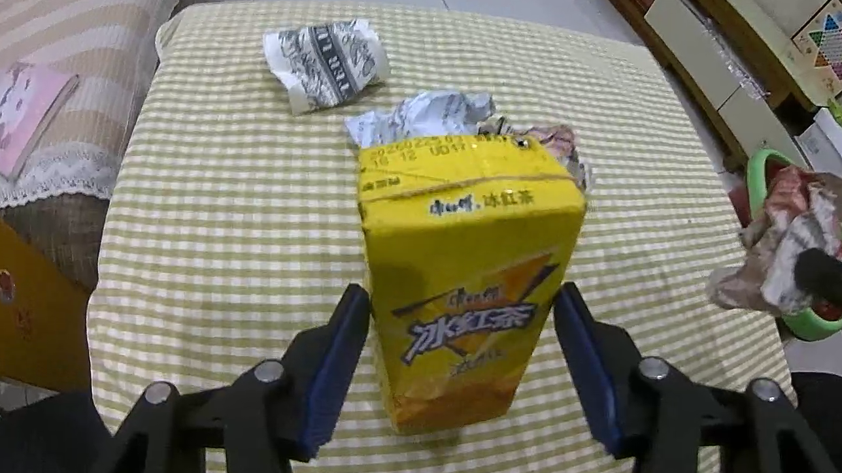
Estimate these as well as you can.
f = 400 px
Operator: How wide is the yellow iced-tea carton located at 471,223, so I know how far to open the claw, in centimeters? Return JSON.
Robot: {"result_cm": 5.0}
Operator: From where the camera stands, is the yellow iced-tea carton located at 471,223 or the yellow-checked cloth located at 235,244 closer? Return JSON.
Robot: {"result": "yellow iced-tea carton"}
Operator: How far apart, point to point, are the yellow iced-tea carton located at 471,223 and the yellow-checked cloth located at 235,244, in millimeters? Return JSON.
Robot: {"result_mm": 184}
